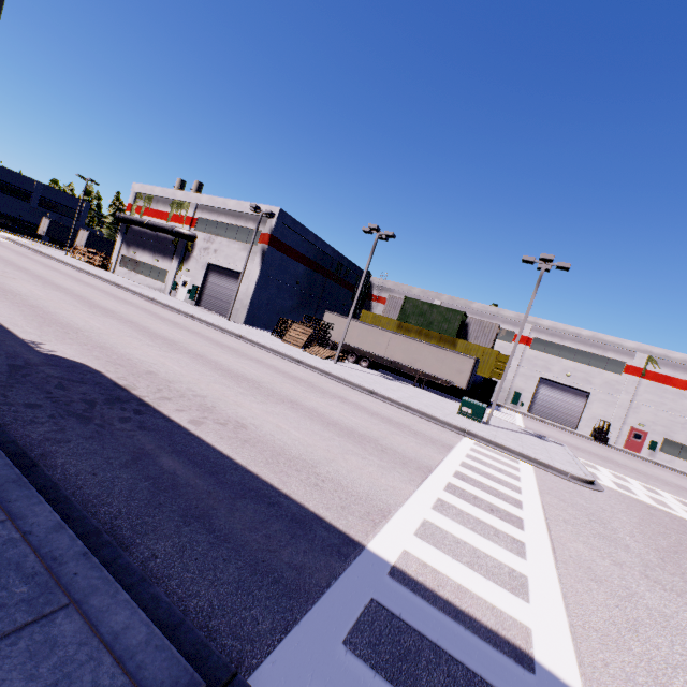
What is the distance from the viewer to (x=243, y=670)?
2.94m

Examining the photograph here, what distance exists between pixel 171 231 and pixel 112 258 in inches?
471

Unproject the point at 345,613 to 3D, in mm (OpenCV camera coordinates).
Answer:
(18, 3046, 3875)

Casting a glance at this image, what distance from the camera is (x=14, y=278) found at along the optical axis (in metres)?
17.4

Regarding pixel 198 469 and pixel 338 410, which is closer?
pixel 198 469

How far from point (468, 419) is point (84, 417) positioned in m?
18.2

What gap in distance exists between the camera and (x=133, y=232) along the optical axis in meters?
40.3

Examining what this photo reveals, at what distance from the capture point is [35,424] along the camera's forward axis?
550 centimetres

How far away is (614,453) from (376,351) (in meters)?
22.7

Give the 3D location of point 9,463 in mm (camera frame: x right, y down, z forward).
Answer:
(-3920, 1403, 4027)

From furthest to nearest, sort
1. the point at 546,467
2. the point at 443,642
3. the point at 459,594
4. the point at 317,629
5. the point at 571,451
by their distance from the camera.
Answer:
the point at 571,451 > the point at 546,467 > the point at 459,594 > the point at 443,642 > the point at 317,629

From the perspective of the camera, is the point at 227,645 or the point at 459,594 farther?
the point at 459,594

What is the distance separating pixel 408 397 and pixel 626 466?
17630 mm

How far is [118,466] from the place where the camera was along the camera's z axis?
514cm

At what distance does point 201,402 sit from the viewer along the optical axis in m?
8.95

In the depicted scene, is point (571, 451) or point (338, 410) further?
point (571, 451)

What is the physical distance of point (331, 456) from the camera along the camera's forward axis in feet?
27.0

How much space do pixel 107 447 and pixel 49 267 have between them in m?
29.9

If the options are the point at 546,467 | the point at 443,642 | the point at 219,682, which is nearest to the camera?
the point at 219,682

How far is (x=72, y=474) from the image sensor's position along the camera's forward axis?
15.2ft

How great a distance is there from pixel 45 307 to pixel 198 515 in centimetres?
1370

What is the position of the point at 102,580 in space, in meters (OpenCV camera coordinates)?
(-2.11, 2.07, 3.00)

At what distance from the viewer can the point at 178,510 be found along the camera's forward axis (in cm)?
463
